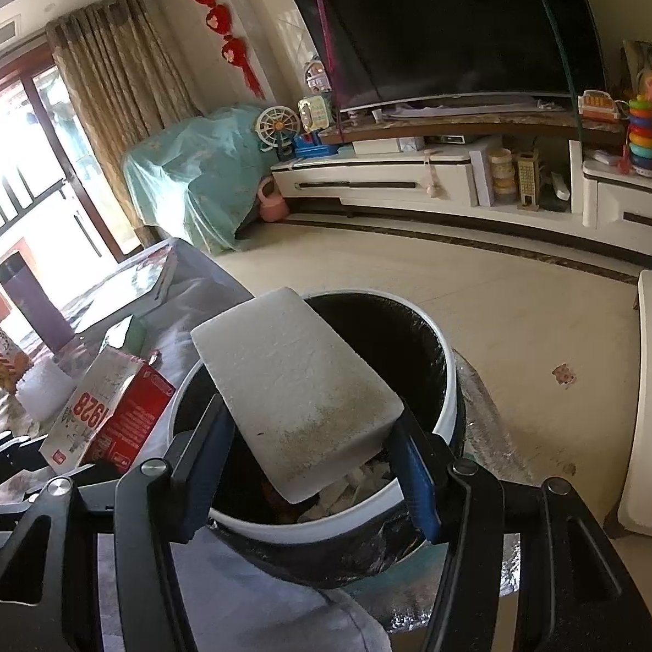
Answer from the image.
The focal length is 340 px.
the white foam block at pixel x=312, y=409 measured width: 4.8 centimetres.
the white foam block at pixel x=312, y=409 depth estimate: 10.6 centimetres.
